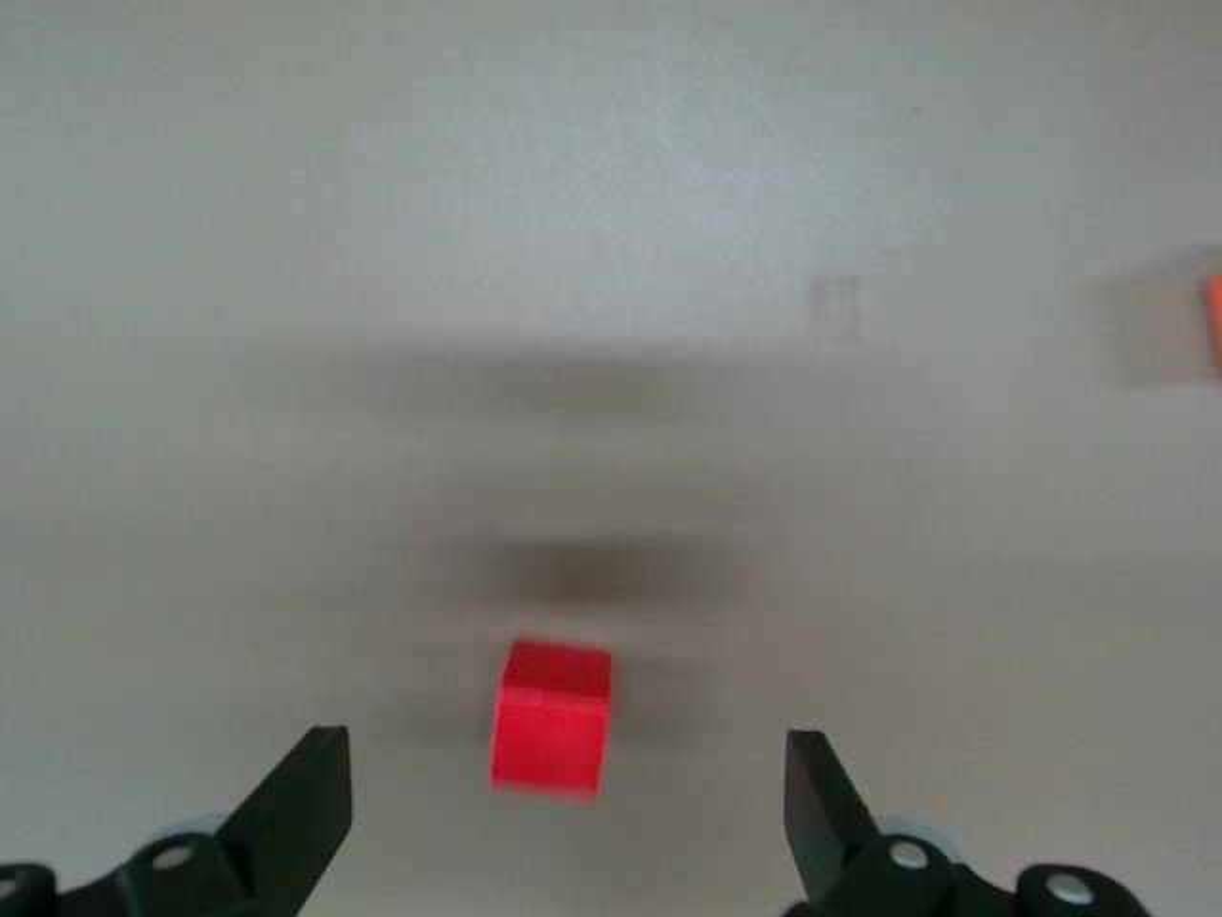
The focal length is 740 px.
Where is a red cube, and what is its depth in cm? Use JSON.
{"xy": [554, 698], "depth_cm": 30.8}
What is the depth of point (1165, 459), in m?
0.34
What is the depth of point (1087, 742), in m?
0.37
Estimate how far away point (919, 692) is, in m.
0.36
